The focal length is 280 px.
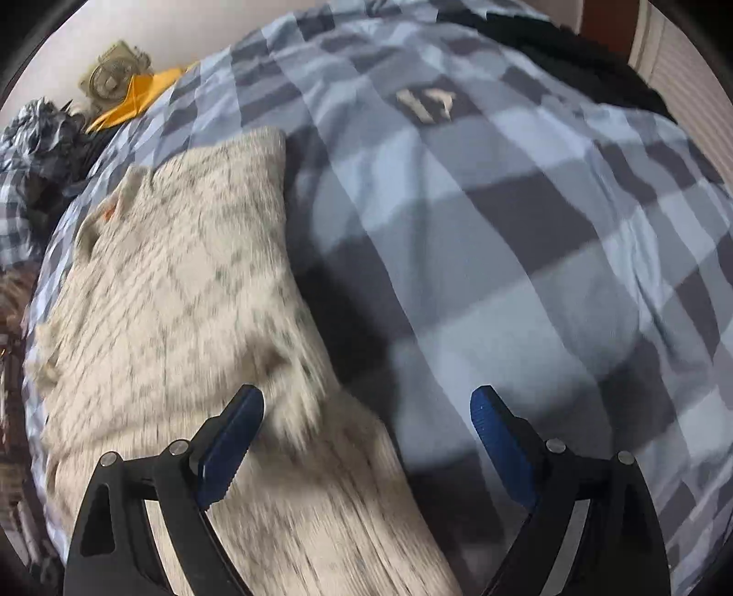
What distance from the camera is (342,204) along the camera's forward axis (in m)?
0.20

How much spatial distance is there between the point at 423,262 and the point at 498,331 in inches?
2.46

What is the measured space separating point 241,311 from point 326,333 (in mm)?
52

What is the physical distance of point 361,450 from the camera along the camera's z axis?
0.13 meters

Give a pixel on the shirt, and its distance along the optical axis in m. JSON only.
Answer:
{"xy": [174, 294], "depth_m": 0.163}

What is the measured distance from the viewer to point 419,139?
8.32 inches

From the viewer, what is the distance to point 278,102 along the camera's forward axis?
28.8 cm

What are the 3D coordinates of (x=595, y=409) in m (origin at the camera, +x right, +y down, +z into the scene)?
(0.136, 0.057, 0.120)

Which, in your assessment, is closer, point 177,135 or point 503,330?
point 503,330

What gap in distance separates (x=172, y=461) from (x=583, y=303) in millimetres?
205

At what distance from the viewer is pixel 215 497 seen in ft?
0.20

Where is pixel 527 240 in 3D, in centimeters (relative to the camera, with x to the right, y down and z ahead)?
(10.1, -4.6, 15.5)

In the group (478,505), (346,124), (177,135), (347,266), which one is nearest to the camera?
(478,505)

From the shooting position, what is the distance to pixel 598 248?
5.40 inches

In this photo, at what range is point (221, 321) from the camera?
14.5 centimetres

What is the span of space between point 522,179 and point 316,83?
313 mm

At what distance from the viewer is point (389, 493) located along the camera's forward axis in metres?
0.12

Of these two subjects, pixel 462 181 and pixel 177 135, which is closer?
pixel 462 181
